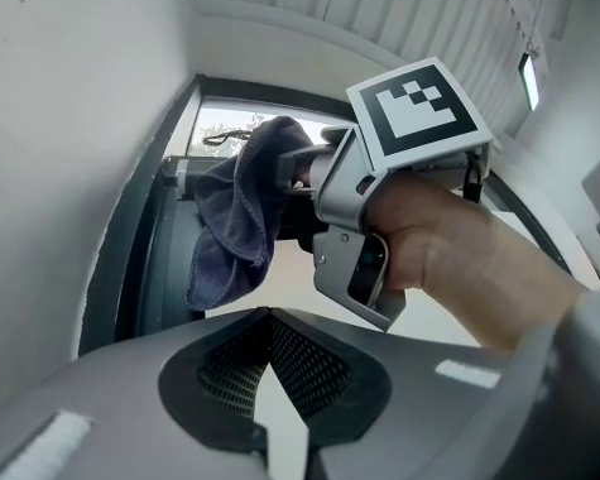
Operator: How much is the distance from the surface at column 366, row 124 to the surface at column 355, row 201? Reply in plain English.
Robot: The estimated distance from the surface at column 355, row 201 to the surface at column 366, row 124 is 5.1 centimetres.
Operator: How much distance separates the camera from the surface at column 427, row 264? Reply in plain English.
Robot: The surface at column 427, row 264 has a depth from the camera of 11.8 centimetres.
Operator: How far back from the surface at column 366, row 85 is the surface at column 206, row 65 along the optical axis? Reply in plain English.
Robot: The depth of the surface at column 206, row 65 exceeds that of the surface at column 366, row 85 by 47.6 centimetres.
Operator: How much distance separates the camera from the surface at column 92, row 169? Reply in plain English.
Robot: In this image, the depth of the surface at column 92, row 169 is roughly 9.6 centimetres.
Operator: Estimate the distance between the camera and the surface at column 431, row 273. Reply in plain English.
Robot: The picture puts the surface at column 431, row 273 at a depth of 11.8 centimetres.
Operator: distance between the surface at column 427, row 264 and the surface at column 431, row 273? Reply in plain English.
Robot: As the crow flies, the surface at column 427, row 264 to the surface at column 431, row 273 is 0.7 centimetres.
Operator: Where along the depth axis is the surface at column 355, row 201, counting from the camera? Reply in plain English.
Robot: In camera coordinates, the surface at column 355, row 201 has a depth of 11.4 centimetres.
